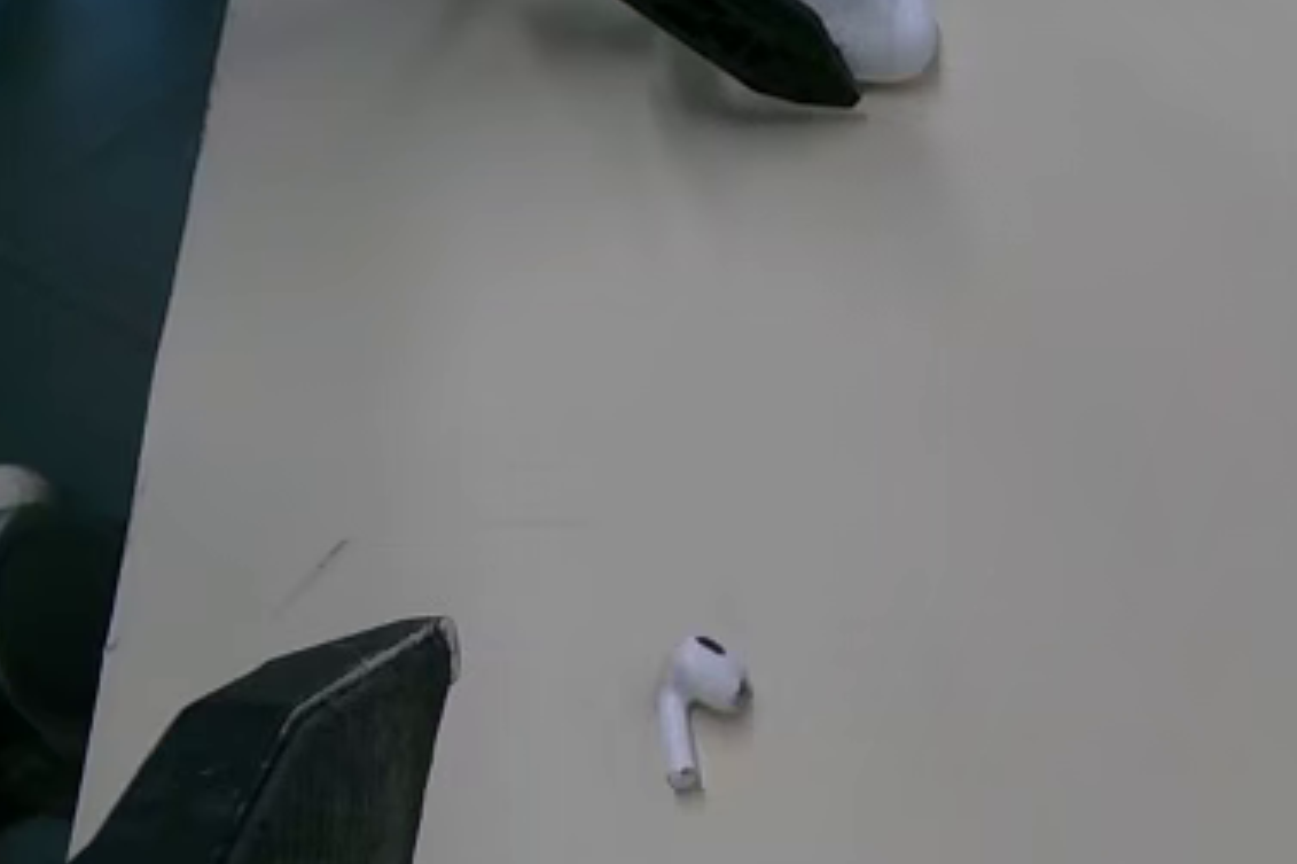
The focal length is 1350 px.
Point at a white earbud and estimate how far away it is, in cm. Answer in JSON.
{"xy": [710, 676], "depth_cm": 26.1}
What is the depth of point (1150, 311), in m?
0.339
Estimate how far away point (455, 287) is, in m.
0.335
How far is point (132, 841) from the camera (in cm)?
6.8
